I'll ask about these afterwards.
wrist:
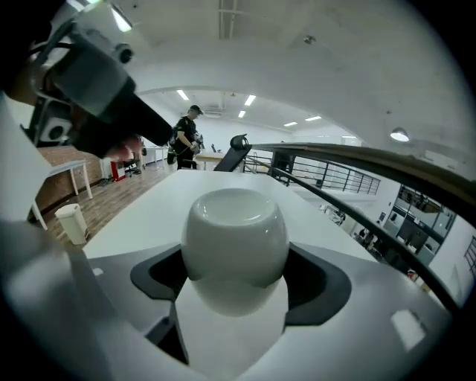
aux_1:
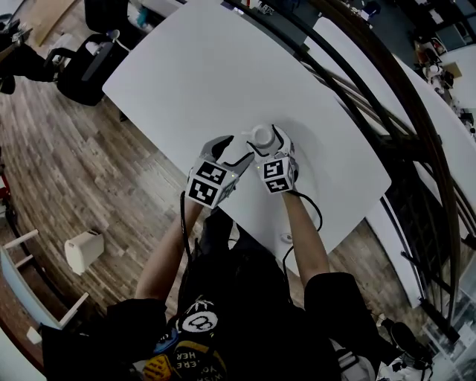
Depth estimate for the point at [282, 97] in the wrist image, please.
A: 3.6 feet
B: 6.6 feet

B

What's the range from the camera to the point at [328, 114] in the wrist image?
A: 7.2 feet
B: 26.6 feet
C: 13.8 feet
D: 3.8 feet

A

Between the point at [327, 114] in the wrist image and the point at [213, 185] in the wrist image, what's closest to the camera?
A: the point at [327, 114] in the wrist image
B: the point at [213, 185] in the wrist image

B

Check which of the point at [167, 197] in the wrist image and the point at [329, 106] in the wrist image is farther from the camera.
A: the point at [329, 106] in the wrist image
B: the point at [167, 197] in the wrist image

A

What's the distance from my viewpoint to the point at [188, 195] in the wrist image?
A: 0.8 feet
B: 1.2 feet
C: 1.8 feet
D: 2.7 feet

B

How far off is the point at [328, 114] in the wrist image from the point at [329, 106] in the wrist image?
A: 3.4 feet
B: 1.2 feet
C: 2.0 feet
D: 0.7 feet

D

